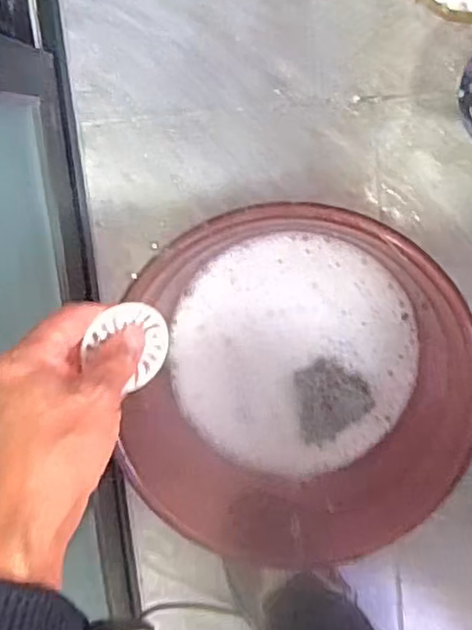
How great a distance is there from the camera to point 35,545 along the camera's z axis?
11.85 inches

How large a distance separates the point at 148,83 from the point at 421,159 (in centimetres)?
27.0

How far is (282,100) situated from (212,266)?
172mm

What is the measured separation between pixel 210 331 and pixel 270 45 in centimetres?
27.9

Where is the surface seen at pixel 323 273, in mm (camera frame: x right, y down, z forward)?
(84, -40, 581)

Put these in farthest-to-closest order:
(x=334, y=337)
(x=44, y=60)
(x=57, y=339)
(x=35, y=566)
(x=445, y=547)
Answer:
(x=445, y=547), (x=334, y=337), (x=44, y=60), (x=57, y=339), (x=35, y=566)

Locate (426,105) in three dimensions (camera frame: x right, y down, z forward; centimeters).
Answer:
(18.0, -19.7, 55.0)

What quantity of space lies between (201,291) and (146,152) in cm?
14.5

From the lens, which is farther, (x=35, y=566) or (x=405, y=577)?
(x=405, y=577)

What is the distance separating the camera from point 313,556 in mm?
622

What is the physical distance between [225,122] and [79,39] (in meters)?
0.159

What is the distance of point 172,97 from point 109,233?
0.485ft

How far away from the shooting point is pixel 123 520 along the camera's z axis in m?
0.688

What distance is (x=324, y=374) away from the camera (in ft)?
1.933

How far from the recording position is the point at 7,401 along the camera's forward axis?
33.4 centimetres

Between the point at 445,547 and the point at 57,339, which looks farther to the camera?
the point at 445,547

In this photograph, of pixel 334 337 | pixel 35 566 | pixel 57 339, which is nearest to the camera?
pixel 35 566

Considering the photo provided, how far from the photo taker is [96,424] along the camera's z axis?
13.28 inches

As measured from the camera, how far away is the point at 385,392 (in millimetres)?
612

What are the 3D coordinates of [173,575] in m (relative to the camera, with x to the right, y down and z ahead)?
(-0.066, 0.281, 0.705)

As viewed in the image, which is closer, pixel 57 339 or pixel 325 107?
pixel 57 339

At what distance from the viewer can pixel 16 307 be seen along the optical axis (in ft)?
1.773

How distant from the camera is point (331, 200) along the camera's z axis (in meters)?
0.575
